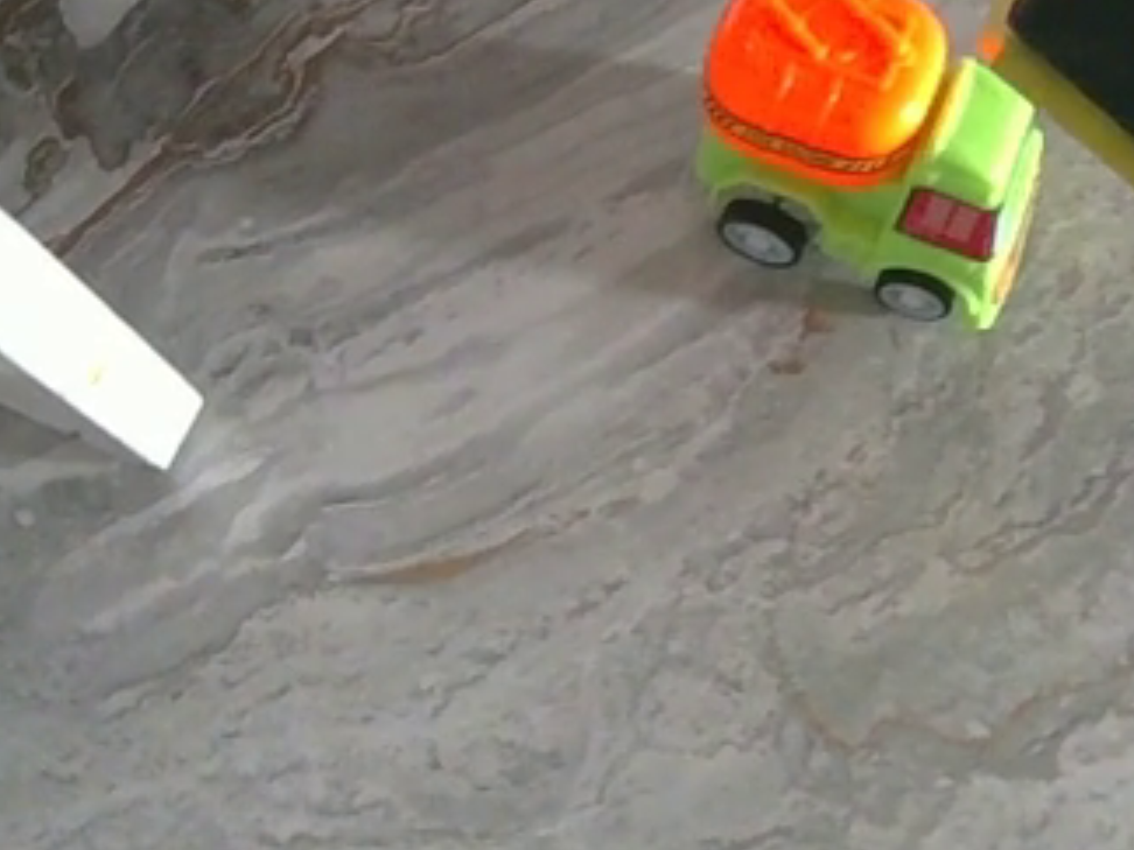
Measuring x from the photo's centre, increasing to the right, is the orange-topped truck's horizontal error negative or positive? positive
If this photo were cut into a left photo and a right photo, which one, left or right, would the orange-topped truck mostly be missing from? left
